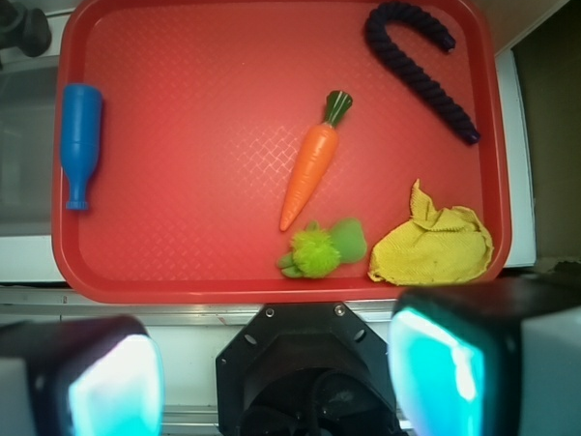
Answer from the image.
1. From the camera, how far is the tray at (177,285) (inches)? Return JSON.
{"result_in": 10.7}
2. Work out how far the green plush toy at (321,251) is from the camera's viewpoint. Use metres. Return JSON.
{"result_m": 0.258}
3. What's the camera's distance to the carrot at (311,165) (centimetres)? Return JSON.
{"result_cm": 27.2}
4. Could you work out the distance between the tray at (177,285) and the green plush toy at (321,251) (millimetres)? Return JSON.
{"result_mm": 128}
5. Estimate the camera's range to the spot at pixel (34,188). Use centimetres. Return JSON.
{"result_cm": 28.0}
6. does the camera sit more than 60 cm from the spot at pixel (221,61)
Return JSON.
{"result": false}
